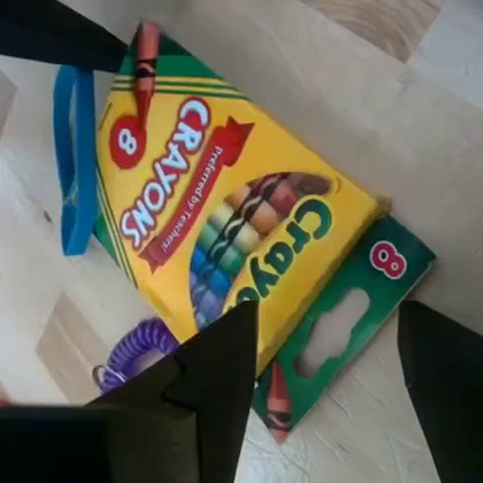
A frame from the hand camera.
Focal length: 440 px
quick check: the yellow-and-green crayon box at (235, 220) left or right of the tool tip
From what I can see, left.
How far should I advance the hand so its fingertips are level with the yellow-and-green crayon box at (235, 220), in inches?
The yellow-and-green crayon box at (235, 220) is 0.8 in ahead.
